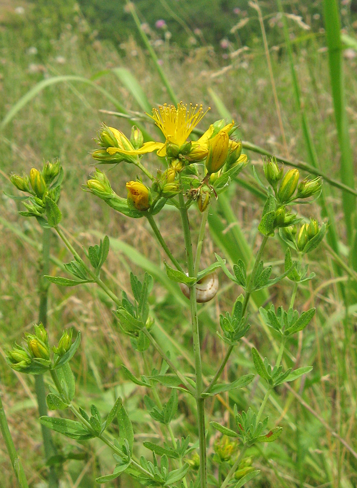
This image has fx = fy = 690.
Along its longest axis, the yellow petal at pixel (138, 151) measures 19 mm.
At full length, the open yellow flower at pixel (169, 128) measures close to 38 mm.
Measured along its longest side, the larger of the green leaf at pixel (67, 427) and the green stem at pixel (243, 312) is the green stem.
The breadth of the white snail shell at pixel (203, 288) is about 12 mm.
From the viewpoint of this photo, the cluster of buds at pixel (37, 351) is 226 mm away.
